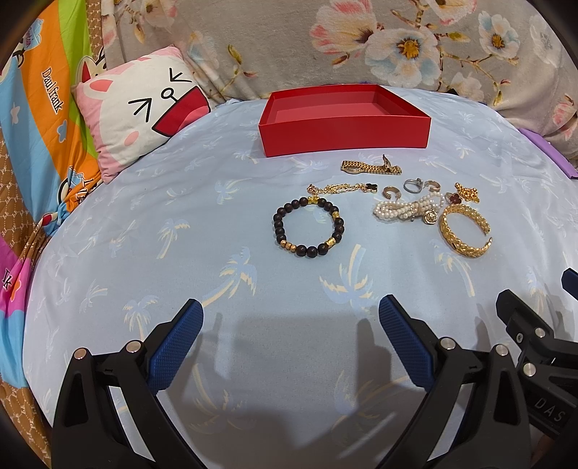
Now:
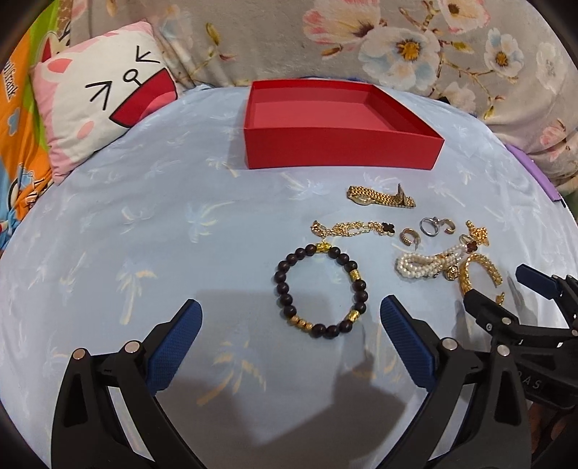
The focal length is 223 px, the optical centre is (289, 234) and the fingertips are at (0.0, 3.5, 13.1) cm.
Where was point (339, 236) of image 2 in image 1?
[329, 193]
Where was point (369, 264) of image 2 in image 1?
[351, 210]
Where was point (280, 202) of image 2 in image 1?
[287, 175]
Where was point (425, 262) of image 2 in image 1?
[400, 207]
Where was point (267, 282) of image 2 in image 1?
[269, 223]
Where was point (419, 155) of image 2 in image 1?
[410, 134]
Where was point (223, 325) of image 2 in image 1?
[232, 250]
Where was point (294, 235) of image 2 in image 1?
[294, 194]
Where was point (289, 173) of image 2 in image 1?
[297, 157]
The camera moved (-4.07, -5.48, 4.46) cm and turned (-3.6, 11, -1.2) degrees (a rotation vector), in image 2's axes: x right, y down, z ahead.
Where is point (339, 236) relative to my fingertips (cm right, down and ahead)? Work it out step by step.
Same point in image 1: (329, 193)
Lens distortion: small
Corrected for the turn = (329, 193) rotated by (3.6, -11, 1.2) degrees = (287, 179)
Parallax in y = 179 - 236 = -57 px
Pixels from centre = 179 - 234 = -55 px
Depth = (focal length * move down - pixels from centre * move ahead) / parallax = (223 * (-5.48) - (-55) * 4.46) / (-57) = (-1222.04 - (-245.3)) / (-57) = -976.74 / (-57) = 17.1 cm
Right of the camera ~ 4.0 cm
Down from the camera ~ 0.2 cm
From the fingertips = (right, down, depth) - fingertips = (4.0, 0.2, 17.1) - (0.0, 3.5, 13.1) = (4.0, -3.3, 4.0) cm
Between the fingers? no
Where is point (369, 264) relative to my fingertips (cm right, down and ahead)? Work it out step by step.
Same point in image 1: (351, 210)
Lens distortion: small
Corrected for the turn = (351, 210) rotated by (3.6, -11, 1.2) degrees = (308, 198)
Parallax in y = 198 - 264 = -66 px
Pixels from centre = 198 - 234 = -36 px
Depth = (focal length * move down - pixels from centre * move ahead) / parallax = (223 * (-5.48) - (-36) * 4.46) / (-66) = (-1222.04 - (-160.56)) / (-66) = -1061.48 / (-66) = 16.1 cm
Right of the camera ~ 6.1 cm
Down from the camera ~ 2.3 cm
From the fingertips = (right, down, depth) - fingertips = (6.1, 2.3, 16.1) - (0.0, 3.5, 13.1) = (6.1, -1.2, 3.0) cm
Between the fingers? no
